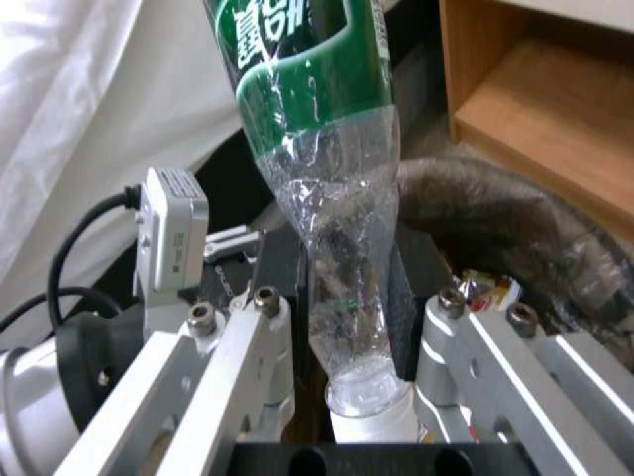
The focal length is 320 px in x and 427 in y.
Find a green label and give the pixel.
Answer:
(310,85)

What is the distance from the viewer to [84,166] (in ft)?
0.98

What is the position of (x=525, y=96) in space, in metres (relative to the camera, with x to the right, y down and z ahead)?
(0.373, -0.192, 0.563)

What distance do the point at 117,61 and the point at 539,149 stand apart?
1.945ft

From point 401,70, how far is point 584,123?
11.95 inches

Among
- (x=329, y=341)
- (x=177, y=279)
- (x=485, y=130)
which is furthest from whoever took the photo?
(x=485, y=130)

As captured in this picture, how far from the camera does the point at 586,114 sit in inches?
19.84

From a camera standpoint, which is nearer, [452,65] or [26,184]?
[26,184]

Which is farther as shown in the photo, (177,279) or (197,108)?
(197,108)

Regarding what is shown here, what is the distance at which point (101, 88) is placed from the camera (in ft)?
0.92

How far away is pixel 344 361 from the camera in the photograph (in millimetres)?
119

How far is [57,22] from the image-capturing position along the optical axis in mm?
251

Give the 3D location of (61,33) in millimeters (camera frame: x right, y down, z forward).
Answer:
(-203, -124, 255)

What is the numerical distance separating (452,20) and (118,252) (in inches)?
21.02

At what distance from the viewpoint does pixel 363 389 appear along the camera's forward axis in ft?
0.40

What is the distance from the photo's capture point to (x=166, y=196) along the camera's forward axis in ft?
0.52

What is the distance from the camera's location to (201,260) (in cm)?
17.7

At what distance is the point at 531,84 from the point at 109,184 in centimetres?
66.5
